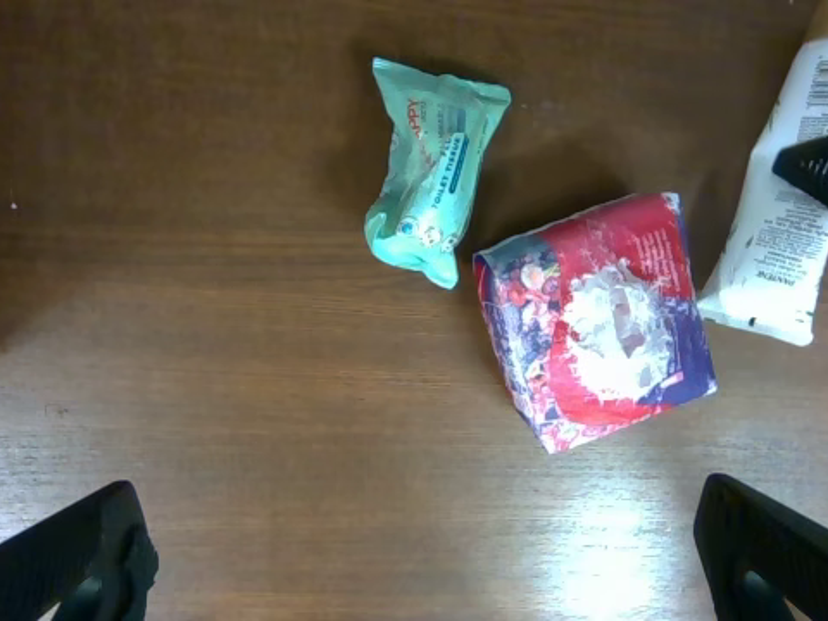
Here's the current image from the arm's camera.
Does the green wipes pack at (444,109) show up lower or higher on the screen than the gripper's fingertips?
In the photo, the green wipes pack at (444,109) appears higher than the gripper's fingertips.

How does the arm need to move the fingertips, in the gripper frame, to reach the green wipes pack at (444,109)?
About 1.1 cm to the right, 3.6 cm up and 26.0 cm forward.

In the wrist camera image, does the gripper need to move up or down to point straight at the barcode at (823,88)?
In the picture, up.

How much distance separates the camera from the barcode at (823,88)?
Somewhere near 31.9 cm.

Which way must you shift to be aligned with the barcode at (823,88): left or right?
Right.

